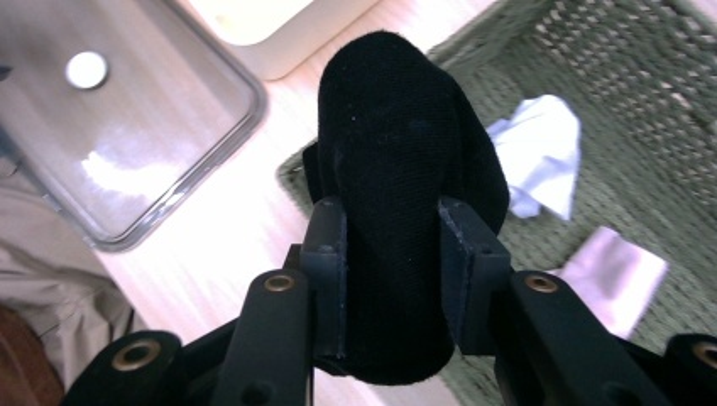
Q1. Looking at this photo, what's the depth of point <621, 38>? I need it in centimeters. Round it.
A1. 27cm

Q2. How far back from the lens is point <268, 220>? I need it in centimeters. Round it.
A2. 32cm

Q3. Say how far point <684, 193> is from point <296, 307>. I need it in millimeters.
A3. 389mm

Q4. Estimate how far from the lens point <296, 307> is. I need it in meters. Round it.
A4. 0.06m

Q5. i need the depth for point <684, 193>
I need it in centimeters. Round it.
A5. 32cm

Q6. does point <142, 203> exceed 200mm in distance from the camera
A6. yes

